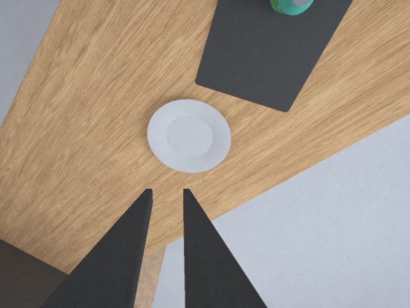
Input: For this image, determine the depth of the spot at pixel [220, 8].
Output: 0.450m
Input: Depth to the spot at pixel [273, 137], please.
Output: 0.606m
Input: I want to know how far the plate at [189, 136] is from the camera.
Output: 0.616m
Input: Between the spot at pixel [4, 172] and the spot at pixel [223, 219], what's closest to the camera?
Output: The spot at pixel [4, 172]
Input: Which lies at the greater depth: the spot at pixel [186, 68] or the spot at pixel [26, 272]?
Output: The spot at pixel [26, 272]
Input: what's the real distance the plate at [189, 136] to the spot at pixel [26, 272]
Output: 1.104m
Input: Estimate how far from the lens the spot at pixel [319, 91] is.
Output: 0.533m
